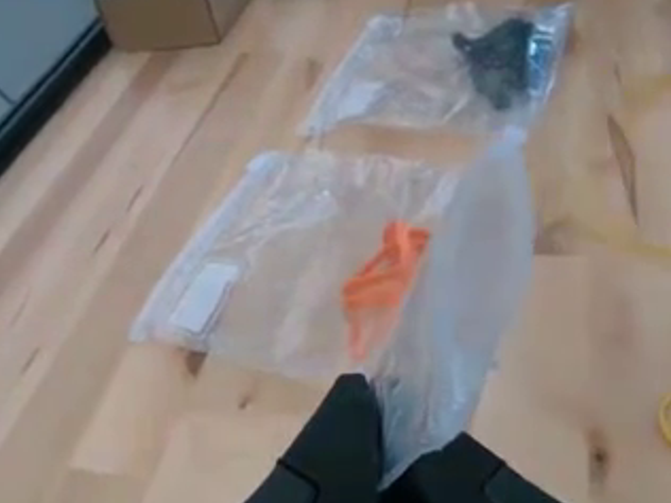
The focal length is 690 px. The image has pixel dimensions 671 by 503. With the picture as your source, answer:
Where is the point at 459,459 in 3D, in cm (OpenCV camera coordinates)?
(1.4, 2.3, 7.6)

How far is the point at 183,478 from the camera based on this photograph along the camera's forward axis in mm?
290

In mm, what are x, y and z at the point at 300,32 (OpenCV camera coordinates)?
(-30, -179, 578)

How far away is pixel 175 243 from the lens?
16.11 inches

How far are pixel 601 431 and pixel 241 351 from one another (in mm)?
166

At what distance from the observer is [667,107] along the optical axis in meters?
0.417

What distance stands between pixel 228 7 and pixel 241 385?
396 mm

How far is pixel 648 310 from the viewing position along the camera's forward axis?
0.314 metres

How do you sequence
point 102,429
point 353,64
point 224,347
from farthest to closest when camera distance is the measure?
point 353,64, point 224,347, point 102,429

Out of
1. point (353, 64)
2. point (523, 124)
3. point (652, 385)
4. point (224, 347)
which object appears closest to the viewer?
point (652, 385)

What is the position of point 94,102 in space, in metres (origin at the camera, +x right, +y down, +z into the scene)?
(-0.197, -0.121, 0.561)

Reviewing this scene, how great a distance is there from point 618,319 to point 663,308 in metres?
0.020

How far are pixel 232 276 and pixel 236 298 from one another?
0.056 ft

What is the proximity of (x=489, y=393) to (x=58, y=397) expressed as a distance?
8.26 inches

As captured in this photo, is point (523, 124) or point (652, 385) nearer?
point (652, 385)

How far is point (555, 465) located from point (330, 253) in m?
0.161

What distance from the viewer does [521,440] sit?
27.8 centimetres

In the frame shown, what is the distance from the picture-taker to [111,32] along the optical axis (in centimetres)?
60.7

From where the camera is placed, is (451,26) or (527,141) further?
(451,26)

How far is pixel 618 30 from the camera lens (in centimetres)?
48.8

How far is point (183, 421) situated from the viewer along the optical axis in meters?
0.313

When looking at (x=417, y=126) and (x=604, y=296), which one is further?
(x=417, y=126)

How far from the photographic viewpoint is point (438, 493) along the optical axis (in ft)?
0.222
